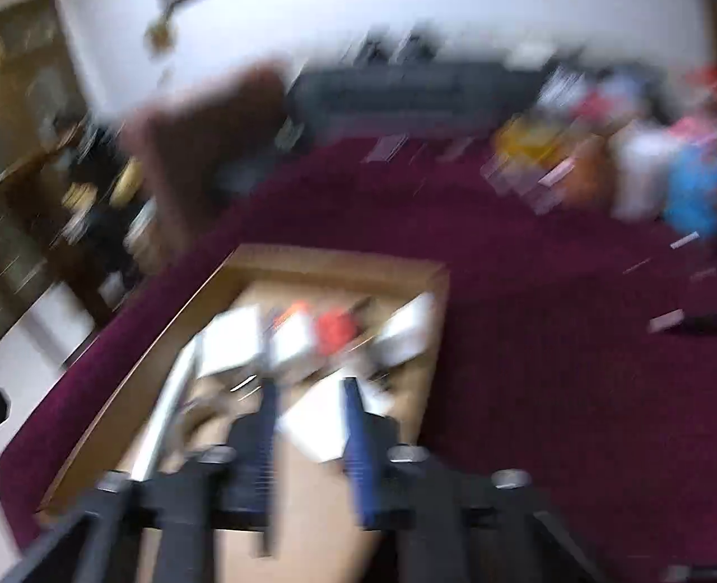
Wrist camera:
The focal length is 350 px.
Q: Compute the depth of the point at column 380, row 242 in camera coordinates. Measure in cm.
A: 35.6 cm.
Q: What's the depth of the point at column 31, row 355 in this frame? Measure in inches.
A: 52.7 in.
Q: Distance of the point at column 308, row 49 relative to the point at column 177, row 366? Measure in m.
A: 1.776 m.
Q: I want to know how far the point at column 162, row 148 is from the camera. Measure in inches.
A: 40.4 in.
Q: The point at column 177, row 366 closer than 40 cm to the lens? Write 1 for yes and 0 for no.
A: 1
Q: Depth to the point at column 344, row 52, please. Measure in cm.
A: 138.9 cm.
